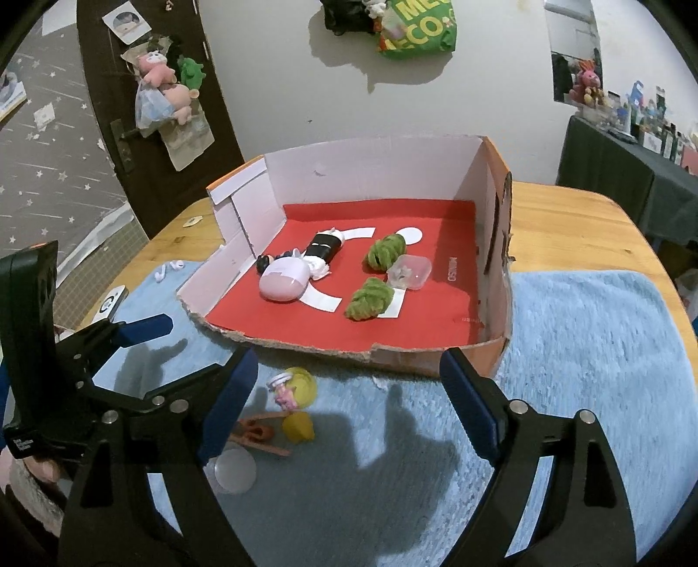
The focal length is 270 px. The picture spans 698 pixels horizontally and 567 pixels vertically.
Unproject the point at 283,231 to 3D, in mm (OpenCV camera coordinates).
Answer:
(-89, -65, 366)

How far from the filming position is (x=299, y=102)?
1.175m

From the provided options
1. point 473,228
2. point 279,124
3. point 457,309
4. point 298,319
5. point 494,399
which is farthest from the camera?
point 279,124

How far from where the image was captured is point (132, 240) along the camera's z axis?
0.868 metres

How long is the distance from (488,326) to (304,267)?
166 millimetres

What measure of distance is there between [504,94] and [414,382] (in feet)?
4.180

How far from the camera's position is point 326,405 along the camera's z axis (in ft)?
0.570

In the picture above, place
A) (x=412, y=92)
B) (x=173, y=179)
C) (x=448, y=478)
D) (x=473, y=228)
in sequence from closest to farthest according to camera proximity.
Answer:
(x=448, y=478), (x=473, y=228), (x=412, y=92), (x=173, y=179)

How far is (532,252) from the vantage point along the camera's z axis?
245 millimetres

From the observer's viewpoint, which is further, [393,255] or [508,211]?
[393,255]

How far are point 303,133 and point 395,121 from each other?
19.88 inches

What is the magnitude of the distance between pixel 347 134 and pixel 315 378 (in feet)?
4.343

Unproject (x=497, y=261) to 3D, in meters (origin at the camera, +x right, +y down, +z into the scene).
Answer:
(0.116, -0.013, 0.184)

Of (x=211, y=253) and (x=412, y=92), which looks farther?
(x=412, y=92)

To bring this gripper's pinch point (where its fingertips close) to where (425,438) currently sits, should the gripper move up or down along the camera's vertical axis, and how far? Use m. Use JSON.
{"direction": "down", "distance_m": 0.064}

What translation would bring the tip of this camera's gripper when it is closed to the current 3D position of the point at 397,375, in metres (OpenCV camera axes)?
(0.034, 0.032, 0.049)

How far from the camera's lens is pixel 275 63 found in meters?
1.031

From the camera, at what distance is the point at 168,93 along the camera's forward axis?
31.51 inches

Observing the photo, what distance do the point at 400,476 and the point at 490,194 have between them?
24.4cm

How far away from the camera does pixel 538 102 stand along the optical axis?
0.774 meters

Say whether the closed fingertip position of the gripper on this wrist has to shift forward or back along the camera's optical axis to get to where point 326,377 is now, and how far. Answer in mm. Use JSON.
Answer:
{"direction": "forward", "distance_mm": 60}

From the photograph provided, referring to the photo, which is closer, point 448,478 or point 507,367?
point 448,478

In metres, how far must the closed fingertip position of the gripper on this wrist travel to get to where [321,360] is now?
0.078

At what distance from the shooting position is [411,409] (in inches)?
6.24

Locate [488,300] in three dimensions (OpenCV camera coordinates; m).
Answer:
(0.117, 0.019, 0.200)

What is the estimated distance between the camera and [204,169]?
49.21 inches

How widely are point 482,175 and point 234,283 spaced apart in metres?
0.305
